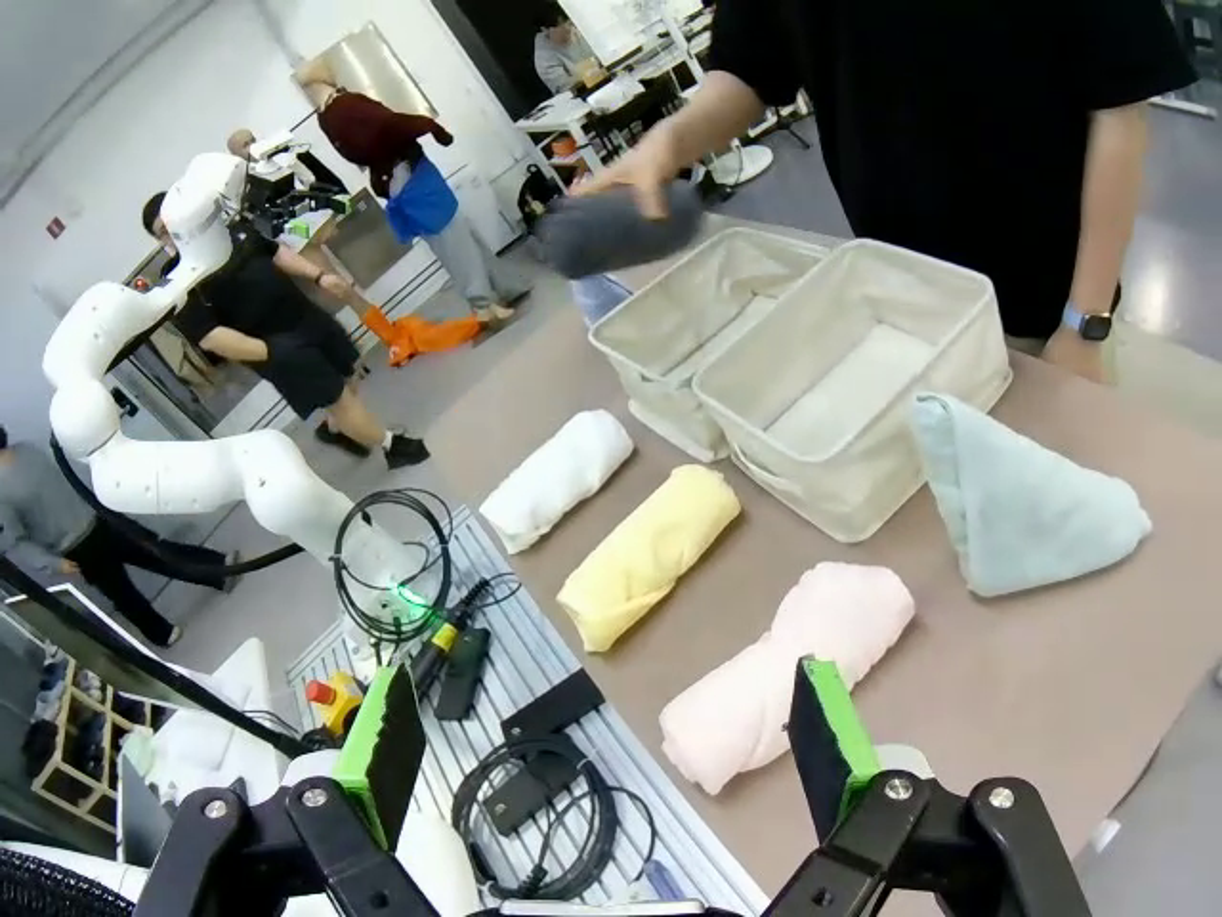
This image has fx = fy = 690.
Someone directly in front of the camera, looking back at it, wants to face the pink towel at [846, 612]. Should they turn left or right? Left
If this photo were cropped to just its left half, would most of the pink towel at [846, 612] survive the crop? No
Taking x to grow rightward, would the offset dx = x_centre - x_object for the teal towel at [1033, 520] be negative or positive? Negative
